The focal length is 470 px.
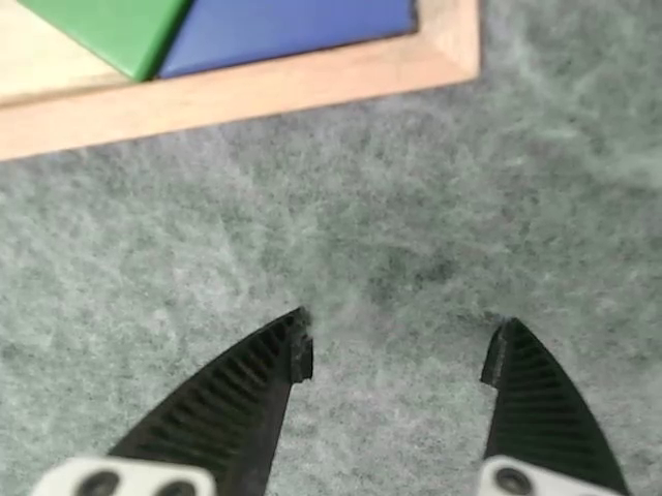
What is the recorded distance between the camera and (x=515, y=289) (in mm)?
118

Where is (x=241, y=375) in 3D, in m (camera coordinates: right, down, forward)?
(-0.022, 0.028, 0.101)

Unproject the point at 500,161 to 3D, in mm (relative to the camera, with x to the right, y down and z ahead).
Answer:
(36, -19, 105)

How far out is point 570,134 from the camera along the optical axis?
0.335ft

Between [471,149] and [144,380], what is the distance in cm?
10.9

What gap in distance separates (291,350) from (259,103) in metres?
0.06

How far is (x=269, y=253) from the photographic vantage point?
0.381 feet

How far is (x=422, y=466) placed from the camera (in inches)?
5.74

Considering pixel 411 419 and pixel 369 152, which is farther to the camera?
pixel 411 419

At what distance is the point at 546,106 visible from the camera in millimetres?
100

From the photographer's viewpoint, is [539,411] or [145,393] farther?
[145,393]

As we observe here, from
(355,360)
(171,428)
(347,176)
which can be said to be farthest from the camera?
(355,360)

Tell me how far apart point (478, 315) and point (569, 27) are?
69 mm

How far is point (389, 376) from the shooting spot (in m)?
0.13

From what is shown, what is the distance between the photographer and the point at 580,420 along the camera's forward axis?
0.289ft

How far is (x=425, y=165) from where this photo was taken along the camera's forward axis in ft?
0.35

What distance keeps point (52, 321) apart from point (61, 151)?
0.05 metres

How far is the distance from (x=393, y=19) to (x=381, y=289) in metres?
0.06

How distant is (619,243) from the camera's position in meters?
0.11

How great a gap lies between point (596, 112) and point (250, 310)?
0.307 ft

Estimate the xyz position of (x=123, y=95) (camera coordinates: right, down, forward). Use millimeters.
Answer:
(-43, -30, 92)

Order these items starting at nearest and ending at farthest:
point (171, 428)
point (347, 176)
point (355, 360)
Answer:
1. point (171, 428)
2. point (347, 176)
3. point (355, 360)

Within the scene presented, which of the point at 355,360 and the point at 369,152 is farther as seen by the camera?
the point at 355,360
